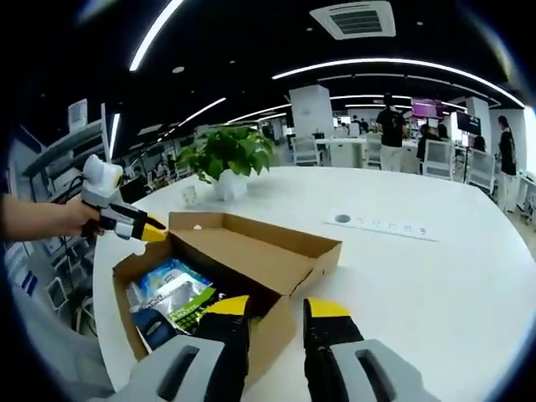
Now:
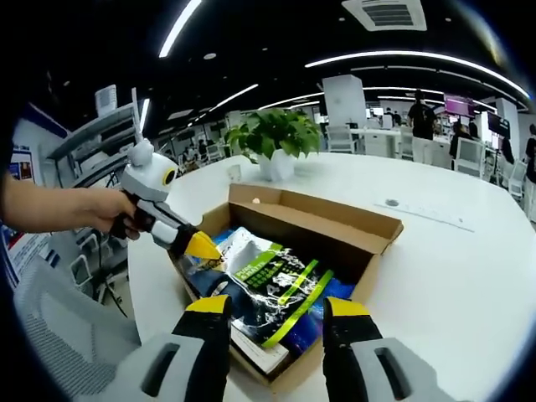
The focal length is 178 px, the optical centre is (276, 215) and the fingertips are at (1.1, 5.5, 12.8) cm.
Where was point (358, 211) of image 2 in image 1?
[296, 234]
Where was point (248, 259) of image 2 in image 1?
[182, 299]
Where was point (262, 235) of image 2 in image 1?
[198, 268]
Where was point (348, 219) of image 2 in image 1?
[287, 243]
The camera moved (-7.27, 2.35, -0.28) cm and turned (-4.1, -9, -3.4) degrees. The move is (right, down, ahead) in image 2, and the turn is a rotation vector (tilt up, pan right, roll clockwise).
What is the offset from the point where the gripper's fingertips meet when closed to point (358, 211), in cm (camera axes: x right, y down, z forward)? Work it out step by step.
Match in image 1: (296, 234)
Lens distortion: too large to triangulate
Depth by eye ≈ 31.0 cm
Right of the camera ≈ 15.6 cm
Down from the camera ≈ -0.7 cm
From the fingertips = (right, down, depth) − fingertips = (15.6, -0.7, 31.0) − (1.1, 5.5, 12.8) = (14.5, -6.2, 18.2) cm
If I closed now, would that point be between the fingertips? no
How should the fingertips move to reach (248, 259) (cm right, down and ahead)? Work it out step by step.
Match in image 1: (182, 299)
Lens distortion: too large to triangulate
Depth by eye ≈ 21.6 cm
Right of the camera ≈ -3.5 cm
Down from the camera ≈ 5.5 cm
From the fingertips = (right, down, depth) − fingertips = (-3.5, 5.5, 21.6) − (1.1, 5.5, 12.8) = (-4.6, 0.0, 8.8) cm
If I closed now, would that point be between the fingertips? no
